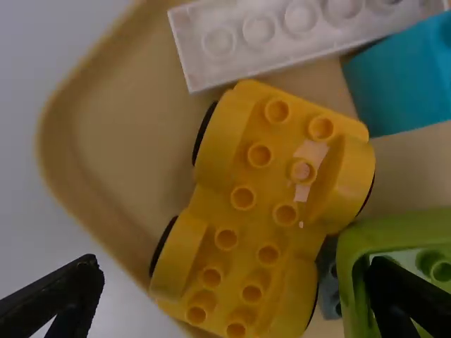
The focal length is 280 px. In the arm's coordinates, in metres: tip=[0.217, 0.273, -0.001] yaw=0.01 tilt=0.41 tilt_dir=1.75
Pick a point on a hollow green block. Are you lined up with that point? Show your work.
Hollow green block: at (349, 282)
Spot straight below the gripper: (234, 262)
Gap right in the picture ≈ 0.036 m
Gap up in the picture ≈ 0.001 m
Picture right, in the arm's axes = (cos(yaw), sin(yaw)) = (cos(0.01), sin(0.01)) = (1.000, 0.010)
Picture up, in the arm's axes = (-sin(yaw), cos(yaw)) = (-0.010, 1.000)
Move = gap right · picture right + gap up · picture up = 0.036 · (1.000, 0.010) + 0.001 · (-0.010, 1.000) = (0.036, 0.001) m
Target = tip + move = (0.217, 0.273) + (0.036, 0.001) = (0.253, 0.274) m
Distance to move = √(0.036² + 0.001²) = 0.036 m
Lined up (within 0.02 m)? 0.036 ≥ 0.02, so no
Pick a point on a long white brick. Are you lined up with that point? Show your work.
Long white brick: at (302, 31)
Spot straight below the gripper: (234, 262)
Gap right in the picture ≈ 0.026 m
Gap up in the picture ≈ 0.088 m
Picture right, in the arm's axes = (cos(yaw), sin(yaw)) = (cos(0.01), sin(0.01)) = (1.000, 0.010)
Picture up, in the arm's axes = (-sin(yaw), cos(yaw)) = (-0.010, 1.000)
Move = gap right · picture right + gap up · picture up = 0.026 · (1.000, 0.010) + 0.088 · (-0.010, 1.000) = (0.025, 0.088) m
Target = tip + move = (0.217, 0.273) + (0.025, 0.088) = (0.242, 0.361) m
Distance to move = √(0.025² + 0.088²) = 0.091 m
Lined up (within 0.02 m)? 0.091 ≥ 0.02, so no
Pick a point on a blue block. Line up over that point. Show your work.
Blue block: at (399, 80)
Spot straight below the gripper: (234, 262)
Gap right in the picture ≈ 0.057 m
Gap up in the picture ≈ 0.065 m
Picture right, in the arm's axes = (cos(yaw), sin(yaw)) = (cos(0.01), sin(0.01)) = (1.000, 0.010)
Picture up, in the arm's axes = (-sin(yaw), cos(yaw)) = (-0.010, 1.000)
Move = gap right · picture right + gap up · picture up = 0.057 · (1.000, 0.010) + 0.065 · (-0.010, 1.000) = (0.056, 0.066) m
Target = tip + move = (0.217, 0.273) + (0.056, 0.066) = (0.273, 0.339) m
Distance to move = √(0.056² + 0.066²) = 0.087 m
Lined up before moving (within 0.02 m)? 0.087 ≥ 0.02, so no
